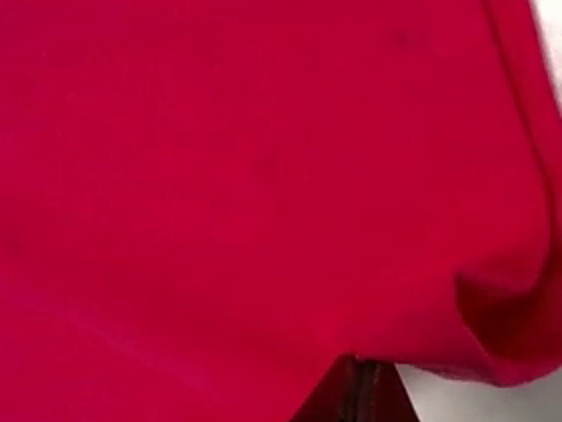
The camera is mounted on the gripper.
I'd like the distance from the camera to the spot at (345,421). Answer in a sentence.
From the viewpoint of this photo, the spot at (345,421) is 10.5 cm away.
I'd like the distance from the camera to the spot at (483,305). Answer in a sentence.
From the viewpoint of this photo, the spot at (483,305) is 16.5 cm away.
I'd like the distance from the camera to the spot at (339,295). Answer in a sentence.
From the viewpoint of this photo, the spot at (339,295) is 18.2 cm away.
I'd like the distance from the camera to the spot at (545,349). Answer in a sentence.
From the viewpoint of this photo, the spot at (545,349) is 16.2 cm away.
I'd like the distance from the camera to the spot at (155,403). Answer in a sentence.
From the viewpoint of this photo, the spot at (155,403) is 22.0 cm away.
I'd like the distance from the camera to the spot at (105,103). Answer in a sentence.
From the viewpoint of this photo, the spot at (105,103) is 20.0 cm away.
